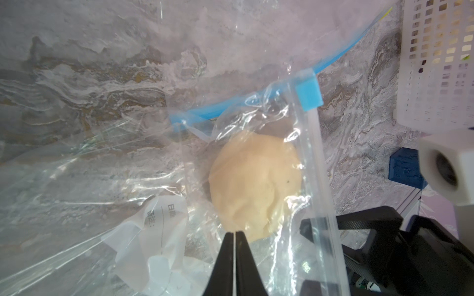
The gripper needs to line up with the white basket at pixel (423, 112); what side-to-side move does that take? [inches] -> right 12.2 in
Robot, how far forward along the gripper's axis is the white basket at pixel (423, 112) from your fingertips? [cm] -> 20.4 cm
